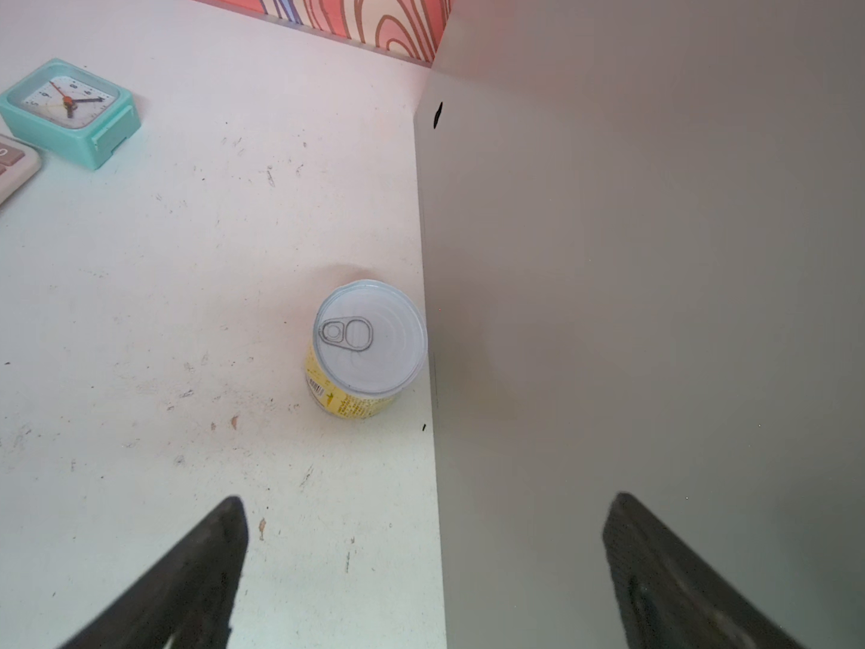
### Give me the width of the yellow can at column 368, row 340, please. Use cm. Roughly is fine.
7 centimeters, roughly.

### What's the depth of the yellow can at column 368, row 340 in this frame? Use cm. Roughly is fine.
Depth: 26 centimeters.

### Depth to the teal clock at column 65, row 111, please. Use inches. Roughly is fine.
12 inches.

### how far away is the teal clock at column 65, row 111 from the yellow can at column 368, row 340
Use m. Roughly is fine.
0.28 meters

